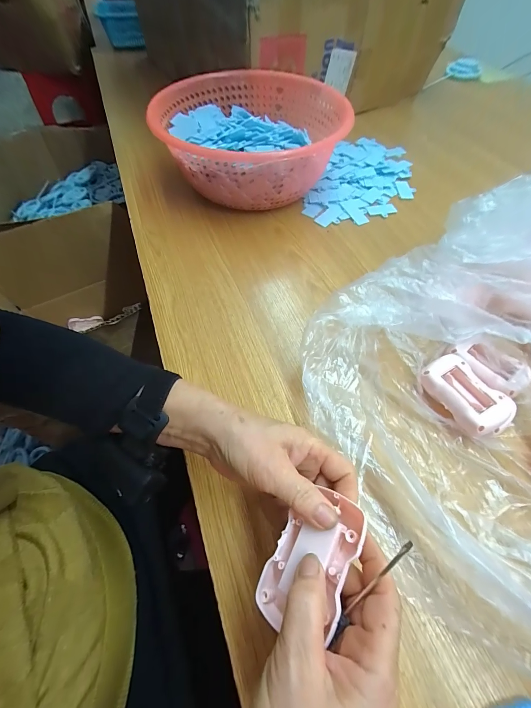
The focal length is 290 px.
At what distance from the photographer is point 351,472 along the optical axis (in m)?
0.220

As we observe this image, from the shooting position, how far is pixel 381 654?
0.480ft

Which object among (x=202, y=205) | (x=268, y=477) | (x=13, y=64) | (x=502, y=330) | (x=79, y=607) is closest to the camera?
(x=268, y=477)

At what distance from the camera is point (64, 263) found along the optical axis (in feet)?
2.802

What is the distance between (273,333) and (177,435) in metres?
0.189

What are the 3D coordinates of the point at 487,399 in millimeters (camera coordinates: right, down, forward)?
(232, 48, 298)

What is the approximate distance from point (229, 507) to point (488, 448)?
274 millimetres

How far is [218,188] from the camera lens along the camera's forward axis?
0.479 meters

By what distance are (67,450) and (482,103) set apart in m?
1.388

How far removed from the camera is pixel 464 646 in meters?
0.218

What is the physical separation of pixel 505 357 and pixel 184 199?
574mm

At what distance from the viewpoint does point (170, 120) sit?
51.5cm

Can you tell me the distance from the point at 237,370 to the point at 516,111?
115.5 centimetres

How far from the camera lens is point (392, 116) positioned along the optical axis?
846mm

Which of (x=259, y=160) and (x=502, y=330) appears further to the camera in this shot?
(x=259, y=160)

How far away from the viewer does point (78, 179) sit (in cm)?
121.0

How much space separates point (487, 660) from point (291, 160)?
57.0 cm

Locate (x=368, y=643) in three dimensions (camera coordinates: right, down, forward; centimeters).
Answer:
(5.5, 15.6, 15.1)

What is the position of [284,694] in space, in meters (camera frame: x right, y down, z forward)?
(0.009, 0.165, 0.137)

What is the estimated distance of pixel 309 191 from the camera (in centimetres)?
55.1

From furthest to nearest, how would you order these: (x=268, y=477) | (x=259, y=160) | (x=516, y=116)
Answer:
(x=516, y=116) → (x=259, y=160) → (x=268, y=477)

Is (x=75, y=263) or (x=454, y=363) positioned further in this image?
(x=75, y=263)
